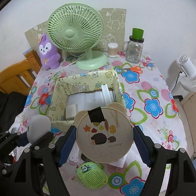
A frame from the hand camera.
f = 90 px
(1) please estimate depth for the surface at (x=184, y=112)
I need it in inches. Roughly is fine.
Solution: Approximately 37 inches
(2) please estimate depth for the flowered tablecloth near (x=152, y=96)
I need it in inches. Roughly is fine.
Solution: Approximately 13 inches
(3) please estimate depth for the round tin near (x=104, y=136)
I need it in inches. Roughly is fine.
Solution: Approximately 4 inches
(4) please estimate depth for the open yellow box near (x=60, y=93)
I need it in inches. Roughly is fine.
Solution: Approximately 11 inches
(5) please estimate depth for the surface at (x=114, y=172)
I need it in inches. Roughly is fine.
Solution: Approximately 8 inches
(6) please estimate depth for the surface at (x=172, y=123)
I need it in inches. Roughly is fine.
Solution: Approximately 10 inches
